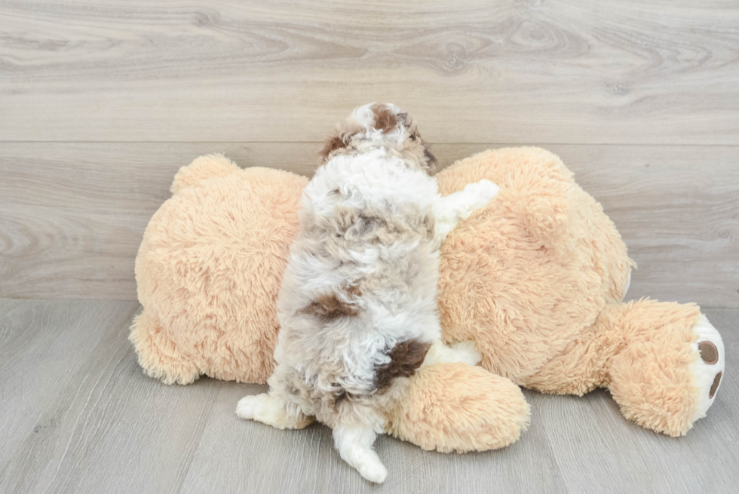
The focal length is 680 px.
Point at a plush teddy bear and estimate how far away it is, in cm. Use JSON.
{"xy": [483, 297], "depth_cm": 64.0}
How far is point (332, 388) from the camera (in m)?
0.58
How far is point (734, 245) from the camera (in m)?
0.80
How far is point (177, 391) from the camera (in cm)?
69.9
